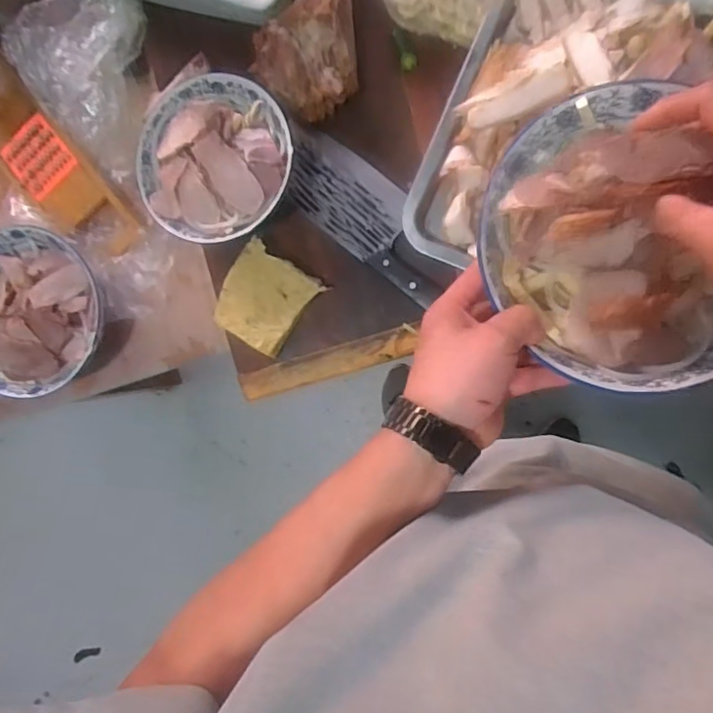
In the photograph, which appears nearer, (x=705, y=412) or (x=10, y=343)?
(x=10, y=343)

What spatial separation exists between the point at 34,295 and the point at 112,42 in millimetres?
324

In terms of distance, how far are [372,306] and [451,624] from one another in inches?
18.52

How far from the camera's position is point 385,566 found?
0.310m

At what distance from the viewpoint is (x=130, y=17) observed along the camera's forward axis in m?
0.721

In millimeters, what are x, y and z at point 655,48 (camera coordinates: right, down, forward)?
(242, -249, 473)

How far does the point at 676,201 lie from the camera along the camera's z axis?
33.9cm

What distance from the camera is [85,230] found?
81.6 centimetres

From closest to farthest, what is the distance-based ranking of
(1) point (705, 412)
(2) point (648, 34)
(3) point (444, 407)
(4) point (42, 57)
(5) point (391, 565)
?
(5) point (391, 565)
(3) point (444, 407)
(2) point (648, 34)
(4) point (42, 57)
(1) point (705, 412)

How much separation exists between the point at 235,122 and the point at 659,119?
1.546 feet

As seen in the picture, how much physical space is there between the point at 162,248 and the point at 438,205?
384 mm

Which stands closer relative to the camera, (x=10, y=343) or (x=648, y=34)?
(x=648, y=34)

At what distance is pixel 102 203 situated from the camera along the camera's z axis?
0.834 meters

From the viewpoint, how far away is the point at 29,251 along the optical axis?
0.784 m

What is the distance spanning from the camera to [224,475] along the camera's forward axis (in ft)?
5.759

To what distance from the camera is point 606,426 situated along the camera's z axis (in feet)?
4.704

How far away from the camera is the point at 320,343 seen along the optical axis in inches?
29.24

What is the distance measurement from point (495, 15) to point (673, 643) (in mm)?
523

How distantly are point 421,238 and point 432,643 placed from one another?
0.378 m

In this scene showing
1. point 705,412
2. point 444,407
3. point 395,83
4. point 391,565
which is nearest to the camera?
point 391,565

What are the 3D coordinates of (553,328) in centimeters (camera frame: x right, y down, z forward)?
(14.2, -2.0, 42.0)

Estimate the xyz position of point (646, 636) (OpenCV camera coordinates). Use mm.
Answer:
(134, 129, 266)
